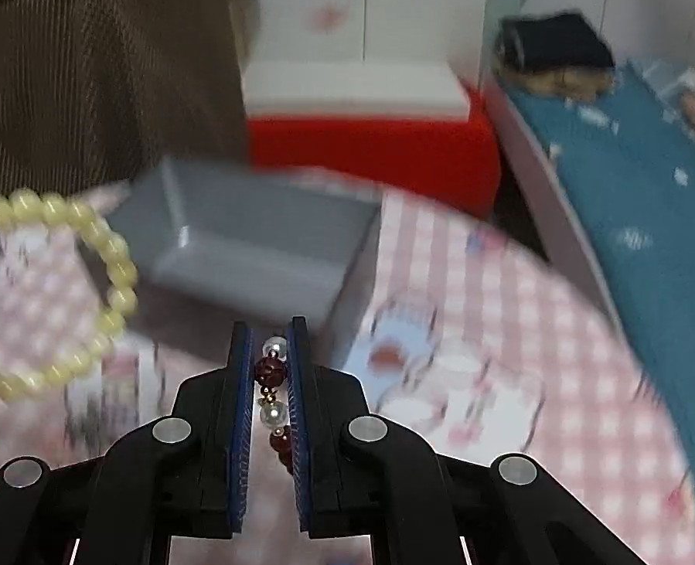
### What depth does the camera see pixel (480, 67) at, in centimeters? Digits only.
140.2

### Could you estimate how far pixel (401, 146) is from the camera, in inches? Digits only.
48.4

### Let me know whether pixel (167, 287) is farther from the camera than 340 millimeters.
No.

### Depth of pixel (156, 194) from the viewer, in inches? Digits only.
11.2

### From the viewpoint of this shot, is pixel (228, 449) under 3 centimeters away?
No.

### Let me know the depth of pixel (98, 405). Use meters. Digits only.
0.232

